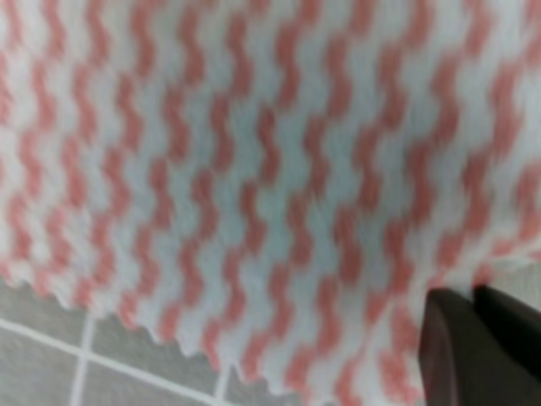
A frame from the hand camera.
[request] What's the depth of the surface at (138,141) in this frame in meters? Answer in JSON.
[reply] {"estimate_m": 0.157}
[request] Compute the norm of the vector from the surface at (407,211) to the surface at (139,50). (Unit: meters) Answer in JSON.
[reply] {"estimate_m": 0.090}
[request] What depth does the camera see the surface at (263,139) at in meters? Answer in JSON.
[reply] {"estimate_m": 0.150}
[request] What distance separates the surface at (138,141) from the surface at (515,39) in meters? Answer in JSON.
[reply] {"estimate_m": 0.108}
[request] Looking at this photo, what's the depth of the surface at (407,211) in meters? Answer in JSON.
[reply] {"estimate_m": 0.144}
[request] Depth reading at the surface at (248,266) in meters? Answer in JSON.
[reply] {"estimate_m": 0.155}
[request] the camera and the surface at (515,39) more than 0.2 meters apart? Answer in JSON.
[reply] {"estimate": false}
